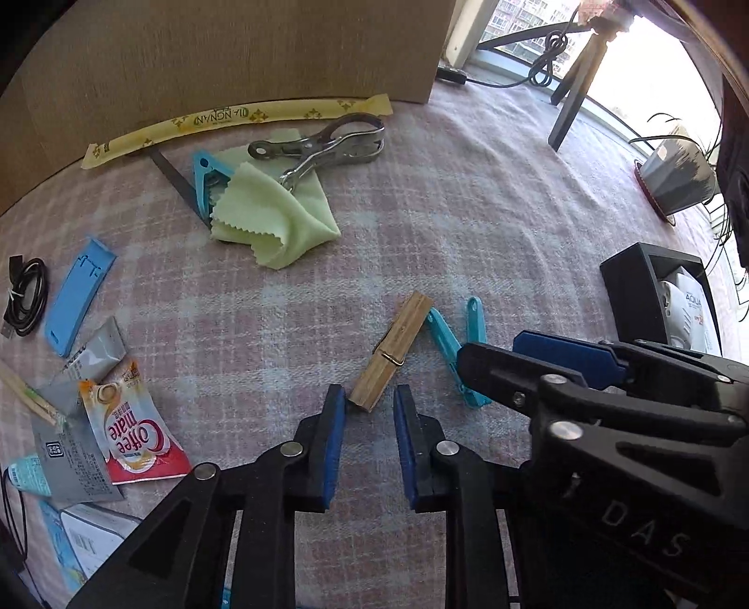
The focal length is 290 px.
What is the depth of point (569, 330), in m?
0.157
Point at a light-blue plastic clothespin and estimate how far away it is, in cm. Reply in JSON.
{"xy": [445, 341], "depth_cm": 13.8}
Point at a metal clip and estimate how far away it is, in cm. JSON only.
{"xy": [316, 151], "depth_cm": 15.8}
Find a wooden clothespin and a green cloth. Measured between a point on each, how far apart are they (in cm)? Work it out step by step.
Wooden clothespin: pixel (388, 356), depth ≈ 13.1 cm
Green cloth: pixel (256, 212), depth ≈ 13.9 cm
Gap in the image plane ≈ 10.2 cm
Depth gap = 13.9 - 13.1 = 0.8 cm
Distance = sqrt(gap in the image plane^2 + depth gap^2) = sqrt(10.2^2 + 0.8^2) = 10.2 cm
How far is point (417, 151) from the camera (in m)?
0.179
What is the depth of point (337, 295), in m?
0.145
